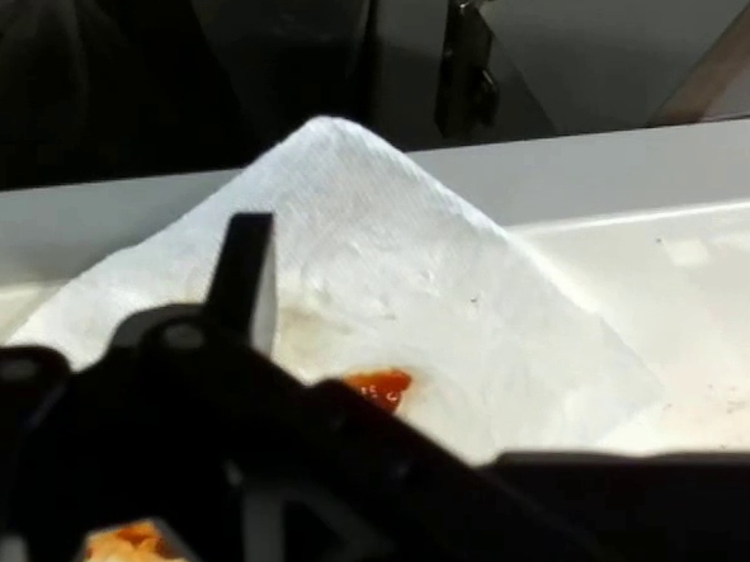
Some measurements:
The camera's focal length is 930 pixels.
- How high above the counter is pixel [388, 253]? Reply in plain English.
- It's 0.0 centimetres up.
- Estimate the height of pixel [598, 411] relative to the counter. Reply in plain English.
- Its height is 2.2 centimetres.
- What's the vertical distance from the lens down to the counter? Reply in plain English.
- It's 17.4 centimetres up.
